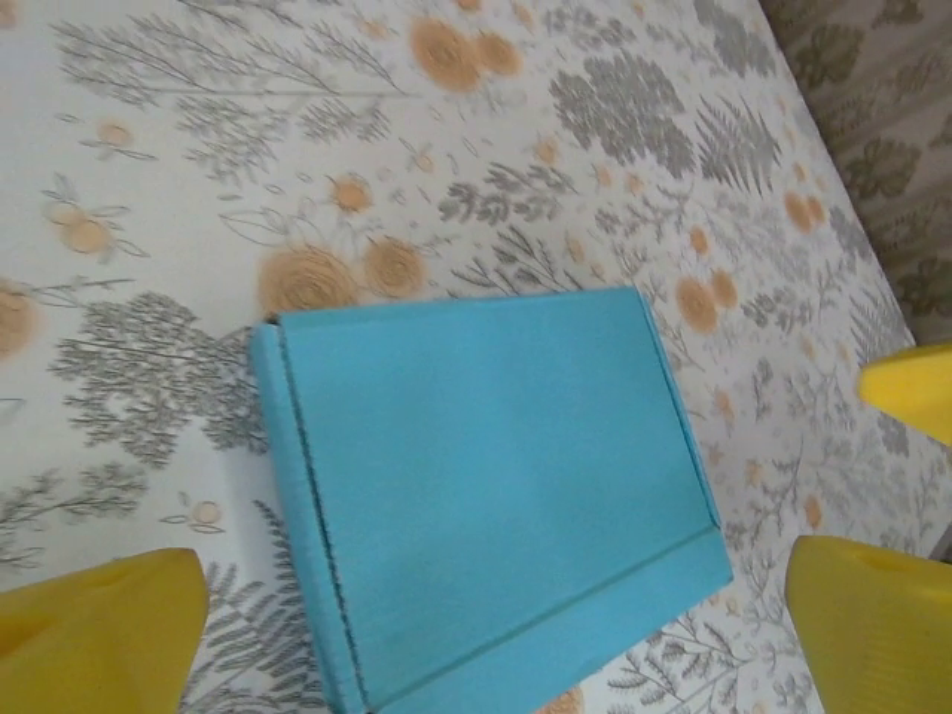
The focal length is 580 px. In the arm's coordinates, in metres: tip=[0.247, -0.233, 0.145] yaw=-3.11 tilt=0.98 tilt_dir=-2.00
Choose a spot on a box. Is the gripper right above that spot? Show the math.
Box: pixel (493, 476)
Where the gripper would land: (275, 584)
Offset right in the image ≈ 0.071 m
Offset up in the image ≈ 0.039 m
Image right, in the arm's axes = (cos(yaw), sin(yaw)) = (cos(-3.11), sin(-3.11)) = (-1.000, -0.032)
Image up, in the arm's axes = (-sin(yaw), cos(yaw)) = (0.032, -1.000)
Move = offset right × image right + offset up × image up = 0.071 × (-1.000, -0.032) + 0.039 × (0.032, -1.000) = (-0.070, -0.041) m
Target = tip + move = (0.247, -0.233) + (-0.070, -0.041) = (0.177, -0.274) m
Distance to move = √((-0.070)² + (-0.041)²) = 0.081 m
Lined up (within 0.02 m)? 0.081 ≥ 0.02, so no
